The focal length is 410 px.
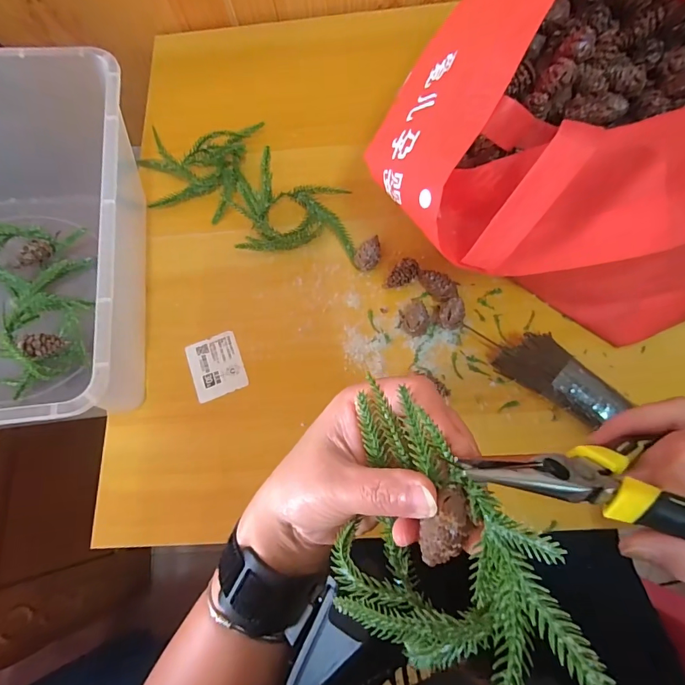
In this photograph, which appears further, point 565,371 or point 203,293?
point 203,293

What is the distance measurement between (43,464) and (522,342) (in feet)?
2.046

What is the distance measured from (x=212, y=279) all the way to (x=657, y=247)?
1.196ft

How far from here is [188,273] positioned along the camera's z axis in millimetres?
421

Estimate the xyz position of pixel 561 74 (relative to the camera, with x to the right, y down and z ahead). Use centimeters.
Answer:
(17.4, -21.2, 32.8)

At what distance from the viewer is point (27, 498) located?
545 millimetres

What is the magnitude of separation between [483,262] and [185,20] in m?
0.523

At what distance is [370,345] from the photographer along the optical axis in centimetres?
38.3

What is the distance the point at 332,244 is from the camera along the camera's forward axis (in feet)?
1.371

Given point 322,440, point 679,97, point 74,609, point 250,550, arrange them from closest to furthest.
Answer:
point 322,440, point 250,550, point 679,97, point 74,609

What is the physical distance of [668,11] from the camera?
0.334 metres

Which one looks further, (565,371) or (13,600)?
(13,600)

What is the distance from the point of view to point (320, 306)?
15.72 inches

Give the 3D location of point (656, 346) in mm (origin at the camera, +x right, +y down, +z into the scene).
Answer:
(277, 4, 366)

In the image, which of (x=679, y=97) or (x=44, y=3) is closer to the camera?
(x=679, y=97)

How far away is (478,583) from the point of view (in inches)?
5.66

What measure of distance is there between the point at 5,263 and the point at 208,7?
1.284 feet

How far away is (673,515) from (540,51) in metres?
0.381

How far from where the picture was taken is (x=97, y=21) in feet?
1.700

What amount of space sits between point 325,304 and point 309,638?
0.264 m

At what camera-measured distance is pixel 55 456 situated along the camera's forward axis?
1.914 ft

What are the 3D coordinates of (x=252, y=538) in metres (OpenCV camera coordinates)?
(-0.049, 0.108, 0.227)

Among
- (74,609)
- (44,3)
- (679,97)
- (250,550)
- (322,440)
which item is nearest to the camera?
(322,440)
